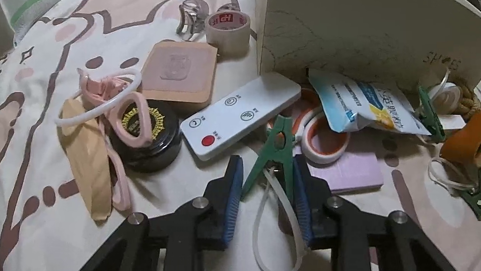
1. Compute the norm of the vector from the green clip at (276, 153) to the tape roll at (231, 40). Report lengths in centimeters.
about 12 cm
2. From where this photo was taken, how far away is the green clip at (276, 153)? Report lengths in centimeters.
about 12 cm
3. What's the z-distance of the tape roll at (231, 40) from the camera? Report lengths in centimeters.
about 19 cm
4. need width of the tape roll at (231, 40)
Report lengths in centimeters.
about 4 cm
